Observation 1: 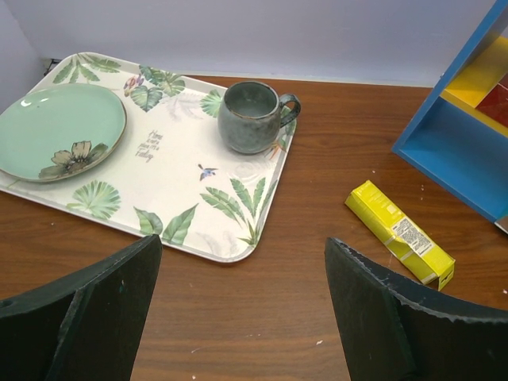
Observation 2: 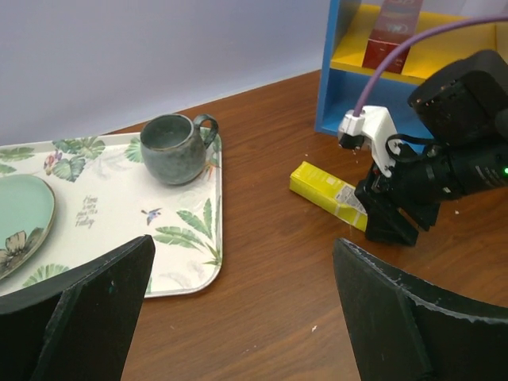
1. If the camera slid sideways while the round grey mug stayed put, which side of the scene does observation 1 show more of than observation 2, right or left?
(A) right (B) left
B
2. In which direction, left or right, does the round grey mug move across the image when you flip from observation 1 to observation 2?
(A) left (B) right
A
